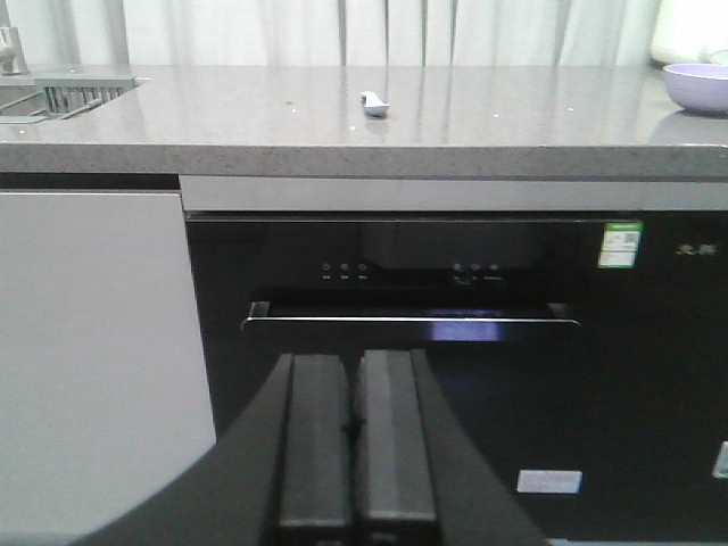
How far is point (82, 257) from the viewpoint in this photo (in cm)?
76.2

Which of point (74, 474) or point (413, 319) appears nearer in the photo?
point (413, 319)

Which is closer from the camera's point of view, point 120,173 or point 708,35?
point 120,173

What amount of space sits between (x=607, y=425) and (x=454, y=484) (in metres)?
0.925

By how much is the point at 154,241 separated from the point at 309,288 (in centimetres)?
21.6

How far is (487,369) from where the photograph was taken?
2.729 feet

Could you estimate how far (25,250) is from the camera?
0.760m

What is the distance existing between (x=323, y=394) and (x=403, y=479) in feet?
0.082

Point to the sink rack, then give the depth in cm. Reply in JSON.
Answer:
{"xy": [68, 93], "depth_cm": 112.9}

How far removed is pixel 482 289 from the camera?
0.774 meters

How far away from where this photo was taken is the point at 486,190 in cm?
71.9

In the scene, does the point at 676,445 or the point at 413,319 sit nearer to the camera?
the point at 413,319

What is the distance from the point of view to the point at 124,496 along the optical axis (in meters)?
0.965

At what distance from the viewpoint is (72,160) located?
709 millimetres

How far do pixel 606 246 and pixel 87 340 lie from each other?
2.411ft

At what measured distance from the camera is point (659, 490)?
0.944 m

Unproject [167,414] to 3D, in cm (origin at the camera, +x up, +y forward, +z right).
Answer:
(-25.5, 88.0, -28.3)

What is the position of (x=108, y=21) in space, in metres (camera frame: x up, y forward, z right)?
(0.513, 1.266, -0.539)
